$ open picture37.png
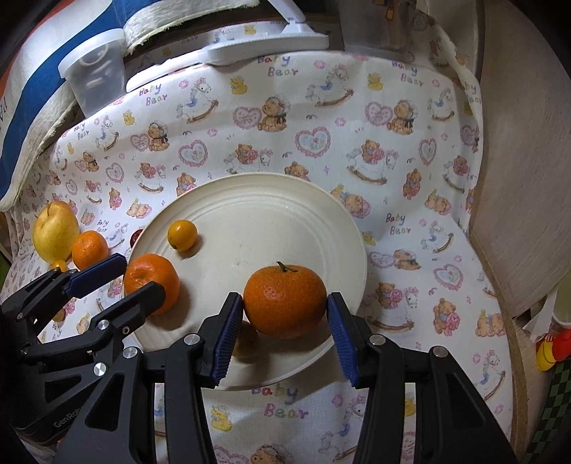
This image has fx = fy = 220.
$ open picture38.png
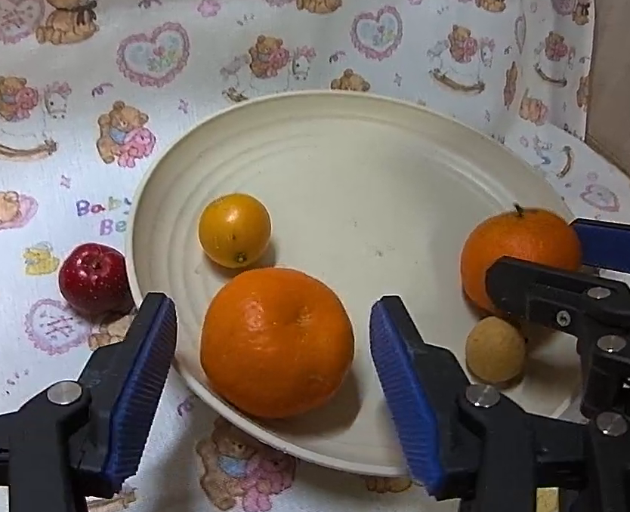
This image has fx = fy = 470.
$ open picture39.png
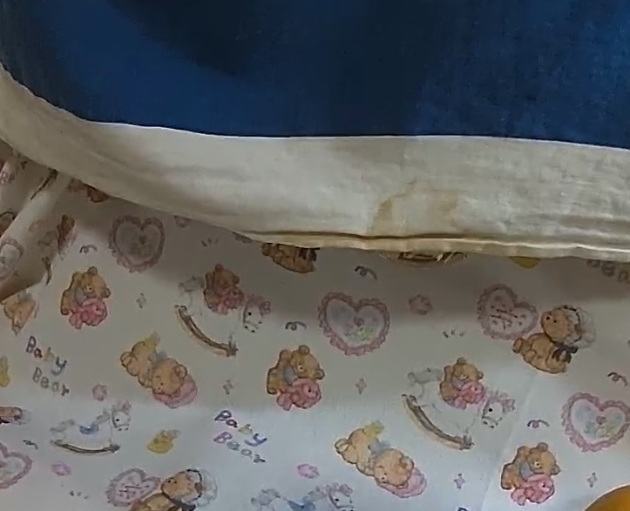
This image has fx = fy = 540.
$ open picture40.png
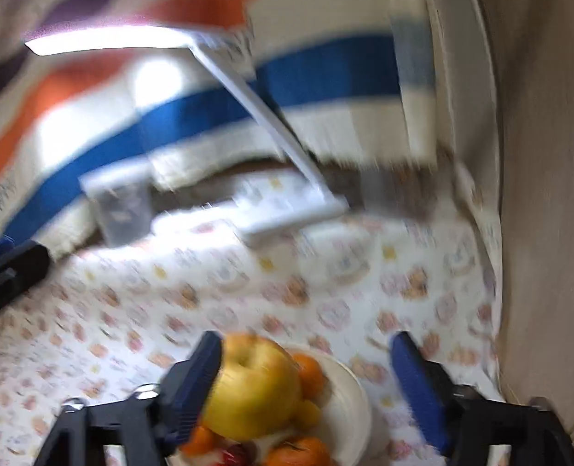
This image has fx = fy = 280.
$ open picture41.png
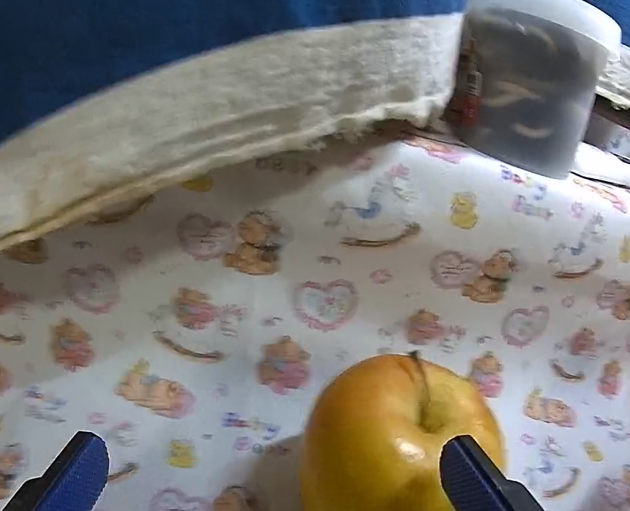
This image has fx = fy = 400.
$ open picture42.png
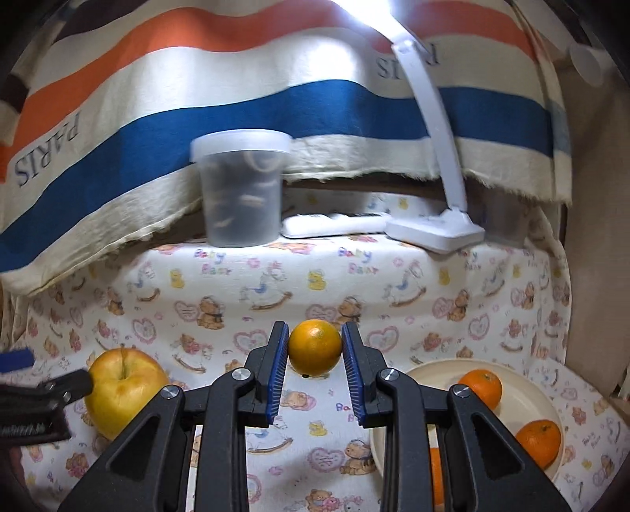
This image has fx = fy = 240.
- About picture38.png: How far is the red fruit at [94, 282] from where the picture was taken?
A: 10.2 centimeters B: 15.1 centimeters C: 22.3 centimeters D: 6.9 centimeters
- B
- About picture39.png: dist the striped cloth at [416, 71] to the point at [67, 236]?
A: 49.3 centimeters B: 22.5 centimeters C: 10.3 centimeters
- B
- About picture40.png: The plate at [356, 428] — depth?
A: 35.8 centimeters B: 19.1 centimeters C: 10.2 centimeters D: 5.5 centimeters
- B
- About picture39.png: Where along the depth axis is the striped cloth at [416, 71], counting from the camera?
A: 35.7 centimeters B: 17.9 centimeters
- B
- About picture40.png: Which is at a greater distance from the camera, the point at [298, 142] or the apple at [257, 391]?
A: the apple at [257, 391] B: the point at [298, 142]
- B
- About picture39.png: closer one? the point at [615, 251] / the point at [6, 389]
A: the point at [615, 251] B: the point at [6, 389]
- A
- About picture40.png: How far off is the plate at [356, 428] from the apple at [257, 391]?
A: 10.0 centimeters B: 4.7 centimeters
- A
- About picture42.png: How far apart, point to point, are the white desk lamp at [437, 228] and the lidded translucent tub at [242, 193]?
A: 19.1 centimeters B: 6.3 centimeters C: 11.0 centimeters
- A
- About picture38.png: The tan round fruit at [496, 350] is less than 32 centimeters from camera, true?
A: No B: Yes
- B
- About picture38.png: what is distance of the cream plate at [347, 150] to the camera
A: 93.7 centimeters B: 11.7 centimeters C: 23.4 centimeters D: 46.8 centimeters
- C
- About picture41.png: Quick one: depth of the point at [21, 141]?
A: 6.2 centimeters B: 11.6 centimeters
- B
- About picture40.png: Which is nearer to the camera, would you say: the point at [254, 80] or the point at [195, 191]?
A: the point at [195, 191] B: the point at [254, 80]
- B
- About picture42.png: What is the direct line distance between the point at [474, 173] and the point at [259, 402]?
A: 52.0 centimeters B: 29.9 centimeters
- B
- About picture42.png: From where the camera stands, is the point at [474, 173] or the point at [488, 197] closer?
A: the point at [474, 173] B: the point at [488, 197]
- A
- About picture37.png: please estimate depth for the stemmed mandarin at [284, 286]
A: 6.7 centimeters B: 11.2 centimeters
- B
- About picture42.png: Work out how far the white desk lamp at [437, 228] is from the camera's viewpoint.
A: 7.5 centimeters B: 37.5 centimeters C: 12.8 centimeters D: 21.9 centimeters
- D
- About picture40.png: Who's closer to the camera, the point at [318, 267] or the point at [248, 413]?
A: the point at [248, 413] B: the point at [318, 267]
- A
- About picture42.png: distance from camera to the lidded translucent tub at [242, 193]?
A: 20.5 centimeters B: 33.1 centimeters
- A
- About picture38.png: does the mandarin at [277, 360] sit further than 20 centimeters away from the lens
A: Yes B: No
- B
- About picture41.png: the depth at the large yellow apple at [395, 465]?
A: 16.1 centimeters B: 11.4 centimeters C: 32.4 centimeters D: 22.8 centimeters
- B
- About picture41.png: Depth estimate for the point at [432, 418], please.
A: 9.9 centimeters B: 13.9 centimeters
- B
